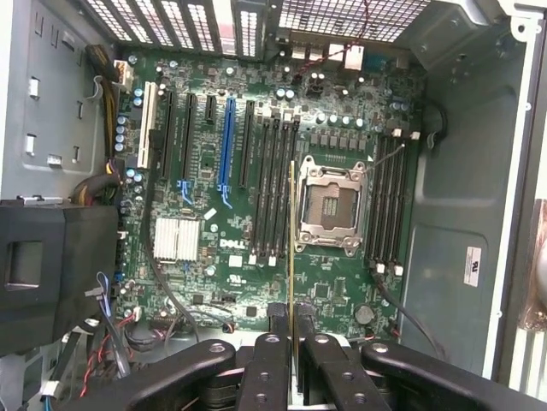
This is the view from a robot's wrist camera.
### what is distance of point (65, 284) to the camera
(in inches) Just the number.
9.6

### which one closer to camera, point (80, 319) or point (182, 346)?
point (80, 319)

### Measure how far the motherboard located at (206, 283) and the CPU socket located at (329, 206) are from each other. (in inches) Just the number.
6.1

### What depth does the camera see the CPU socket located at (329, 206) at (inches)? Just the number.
14.3

